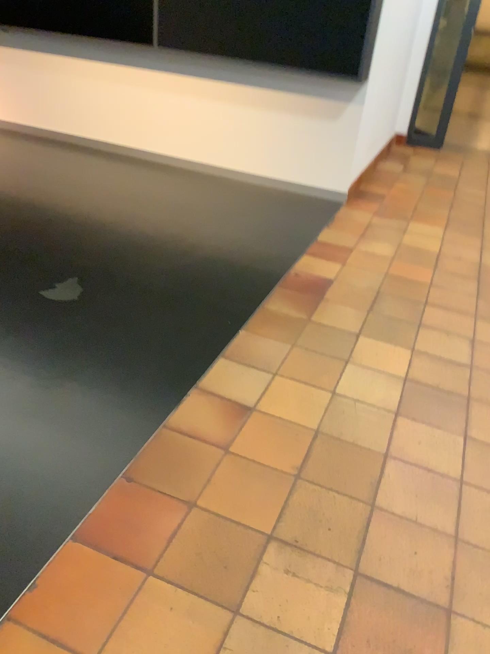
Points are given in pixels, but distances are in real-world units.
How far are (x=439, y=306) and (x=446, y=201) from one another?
1.84m

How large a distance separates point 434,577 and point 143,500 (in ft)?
2.80

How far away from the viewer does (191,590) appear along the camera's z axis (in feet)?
4.57

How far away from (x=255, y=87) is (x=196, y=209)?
1.08 metres

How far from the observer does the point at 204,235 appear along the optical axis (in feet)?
11.1

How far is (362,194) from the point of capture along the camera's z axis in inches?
171

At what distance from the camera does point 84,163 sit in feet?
14.9

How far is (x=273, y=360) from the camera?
2305mm

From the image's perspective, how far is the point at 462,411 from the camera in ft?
6.97

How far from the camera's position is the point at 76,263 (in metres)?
2.91

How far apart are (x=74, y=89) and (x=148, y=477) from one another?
408 cm

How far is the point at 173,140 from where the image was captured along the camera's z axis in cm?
453

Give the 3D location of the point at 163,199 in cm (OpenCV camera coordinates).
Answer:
(-58, -87, 390)

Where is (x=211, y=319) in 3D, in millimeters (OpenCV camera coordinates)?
(-151, -3, 2539)

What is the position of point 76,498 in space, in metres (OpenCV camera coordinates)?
(-0.50, 0.53, 1.61)

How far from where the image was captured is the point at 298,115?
4043 mm

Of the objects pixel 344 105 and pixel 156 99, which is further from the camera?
pixel 156 99

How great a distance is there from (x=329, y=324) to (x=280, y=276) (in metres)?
0.51

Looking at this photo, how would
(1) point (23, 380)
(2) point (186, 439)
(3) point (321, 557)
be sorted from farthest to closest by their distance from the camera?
1. (1) point (23, 380)
2. (2) point (186, 439)
3. (3) point (321, 557)

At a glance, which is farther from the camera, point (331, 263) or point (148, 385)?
point (331, 263)

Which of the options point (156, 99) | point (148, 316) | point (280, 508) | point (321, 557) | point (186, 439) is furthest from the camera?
point (156, 99)

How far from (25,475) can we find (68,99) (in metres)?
4.05

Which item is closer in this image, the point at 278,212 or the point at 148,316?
the point at 148,316
